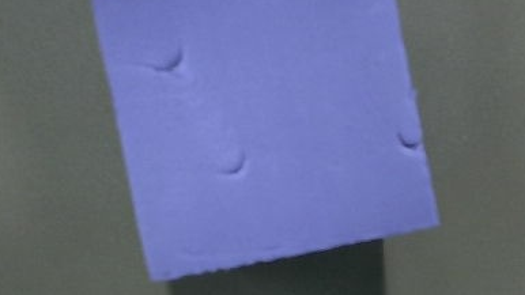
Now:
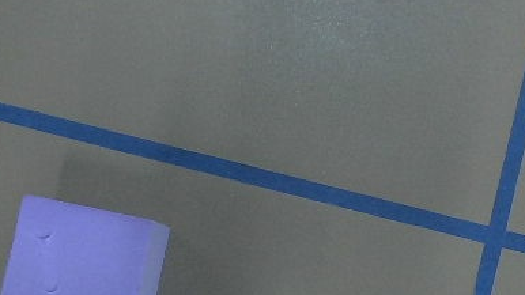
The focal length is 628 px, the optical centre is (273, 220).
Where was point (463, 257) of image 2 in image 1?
out of view
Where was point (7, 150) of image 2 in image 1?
out of view
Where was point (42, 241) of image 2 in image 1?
[172, 74]
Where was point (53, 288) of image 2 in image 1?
[238, 162]
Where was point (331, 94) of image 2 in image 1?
out of view
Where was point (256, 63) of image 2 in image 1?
out of view
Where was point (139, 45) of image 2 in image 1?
out of view
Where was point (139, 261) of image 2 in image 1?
[389, 34]
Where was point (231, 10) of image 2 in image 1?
out of view
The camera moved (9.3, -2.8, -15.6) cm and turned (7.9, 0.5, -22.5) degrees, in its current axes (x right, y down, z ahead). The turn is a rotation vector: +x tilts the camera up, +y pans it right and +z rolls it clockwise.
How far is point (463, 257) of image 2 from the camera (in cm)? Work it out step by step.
Match in image 1: out of view, so can't triangulate
Depth ≈ 35.5 cm
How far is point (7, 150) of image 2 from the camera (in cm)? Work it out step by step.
Match in image 1: out of view, so can't triangulate
Depth ≈ 34.8 cm
